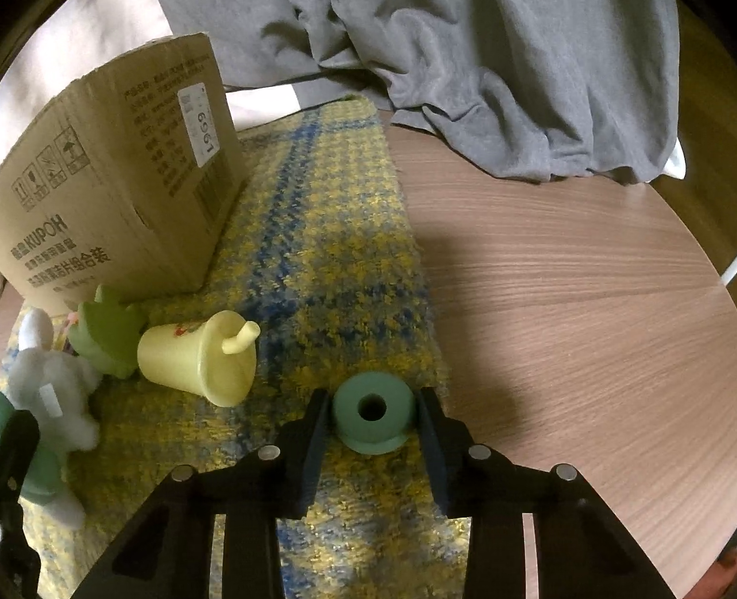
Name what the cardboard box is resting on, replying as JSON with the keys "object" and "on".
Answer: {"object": "cardboard box", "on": "yellow and blue checked cloth"}
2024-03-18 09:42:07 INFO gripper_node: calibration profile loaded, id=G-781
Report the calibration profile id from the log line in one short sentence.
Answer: The calibration profile id is G-781.
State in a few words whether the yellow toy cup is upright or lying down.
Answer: Lying on its side
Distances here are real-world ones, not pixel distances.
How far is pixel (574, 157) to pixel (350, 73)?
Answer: about 32.8 cm
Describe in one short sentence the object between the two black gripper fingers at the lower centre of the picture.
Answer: It is a round green object with a dark hole in its middle.
